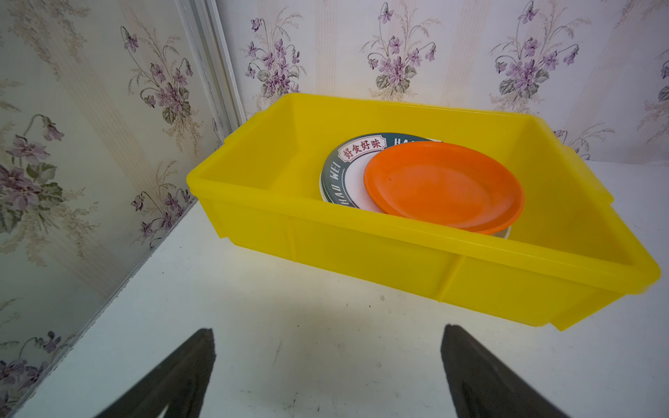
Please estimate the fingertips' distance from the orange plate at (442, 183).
The gap from the gripper tips to the orange plate at (442, 183) is around 8.9 in.
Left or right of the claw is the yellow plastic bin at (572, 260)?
To grasp the yellow plastic bin at (572, 260), the jaws have to slide right.
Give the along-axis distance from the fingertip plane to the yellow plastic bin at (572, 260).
The yellow plastic bin at (572, 260) lies ahead of the gripper tips, along the gripper axis, by 2.3 in.
